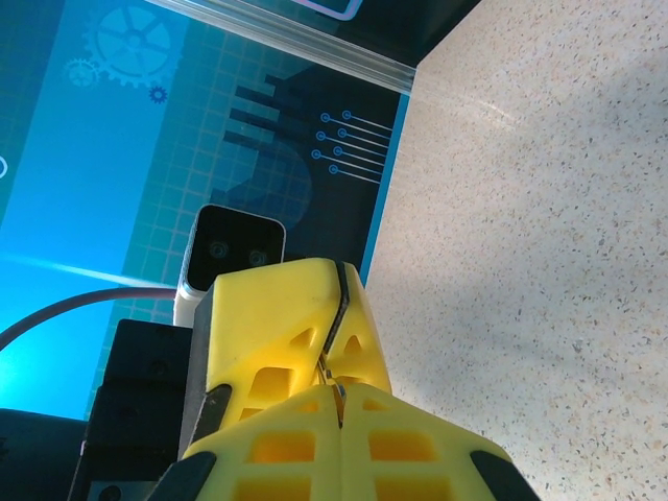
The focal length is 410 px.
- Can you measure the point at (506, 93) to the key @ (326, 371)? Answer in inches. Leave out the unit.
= 16.9
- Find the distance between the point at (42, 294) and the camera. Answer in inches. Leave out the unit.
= 25.9
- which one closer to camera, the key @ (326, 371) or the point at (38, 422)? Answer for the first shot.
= key @ (326, 371)
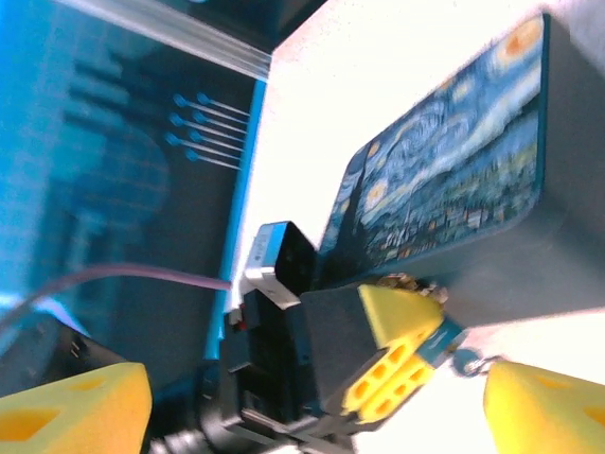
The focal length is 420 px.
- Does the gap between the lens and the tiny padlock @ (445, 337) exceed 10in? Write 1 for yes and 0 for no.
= 0
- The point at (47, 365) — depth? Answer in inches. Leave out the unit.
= 7.0
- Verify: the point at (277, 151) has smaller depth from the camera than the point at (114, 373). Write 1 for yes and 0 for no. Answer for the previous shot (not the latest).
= 0
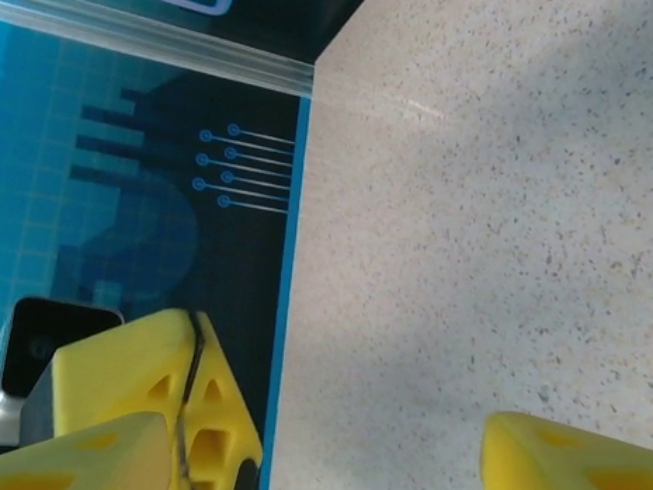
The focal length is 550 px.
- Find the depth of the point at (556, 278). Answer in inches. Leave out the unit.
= 11.7
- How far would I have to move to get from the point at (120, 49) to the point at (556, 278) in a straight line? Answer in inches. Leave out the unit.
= 27.1
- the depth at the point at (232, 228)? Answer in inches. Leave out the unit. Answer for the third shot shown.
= 31.4
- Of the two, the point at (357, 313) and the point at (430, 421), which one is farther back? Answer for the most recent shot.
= point at (357, 313)
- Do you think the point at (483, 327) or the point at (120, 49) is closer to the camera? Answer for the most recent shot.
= point at (483, 327)
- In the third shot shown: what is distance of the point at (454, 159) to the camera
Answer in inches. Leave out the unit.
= 16.1
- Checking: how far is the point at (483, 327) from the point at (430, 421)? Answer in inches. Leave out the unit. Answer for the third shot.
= 3.3
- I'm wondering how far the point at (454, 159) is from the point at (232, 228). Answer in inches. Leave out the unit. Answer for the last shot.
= 17.8
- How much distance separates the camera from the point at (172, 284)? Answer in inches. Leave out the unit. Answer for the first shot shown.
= 28.1
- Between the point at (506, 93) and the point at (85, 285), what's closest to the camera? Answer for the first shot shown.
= point at (506, 93)
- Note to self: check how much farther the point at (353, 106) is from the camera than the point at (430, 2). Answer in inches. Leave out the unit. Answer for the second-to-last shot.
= 3.3
